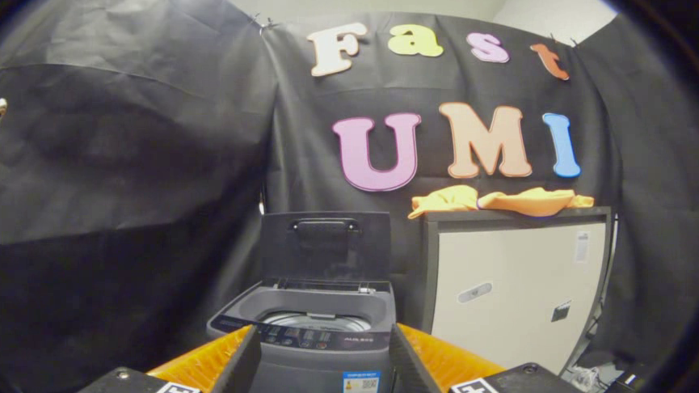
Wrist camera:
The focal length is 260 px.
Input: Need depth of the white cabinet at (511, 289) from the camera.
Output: Its depth is about 13.0 inches.
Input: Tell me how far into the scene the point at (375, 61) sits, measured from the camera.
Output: It's 35.8 inches away.
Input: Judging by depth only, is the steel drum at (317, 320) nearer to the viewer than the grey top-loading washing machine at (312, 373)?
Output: Nope
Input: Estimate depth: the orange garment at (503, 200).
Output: Maybe 13.0 inches.
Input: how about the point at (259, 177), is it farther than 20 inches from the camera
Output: Yep
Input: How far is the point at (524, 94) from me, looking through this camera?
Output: It's 32.0 inches away.
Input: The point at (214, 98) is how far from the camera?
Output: 24.4 inches.
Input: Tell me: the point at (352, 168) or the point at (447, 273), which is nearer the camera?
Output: The point at (447, 273).
